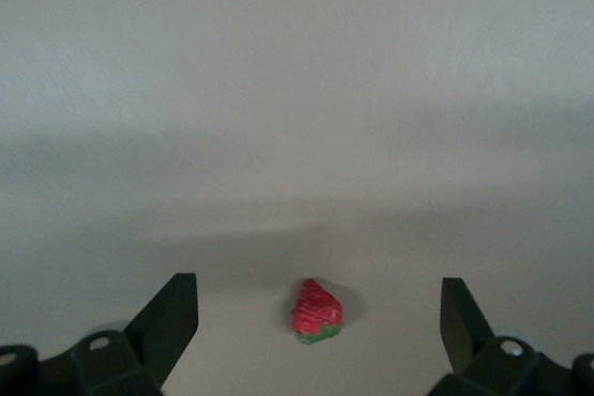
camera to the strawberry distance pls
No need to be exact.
10 inches
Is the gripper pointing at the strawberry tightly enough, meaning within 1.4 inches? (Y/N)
N
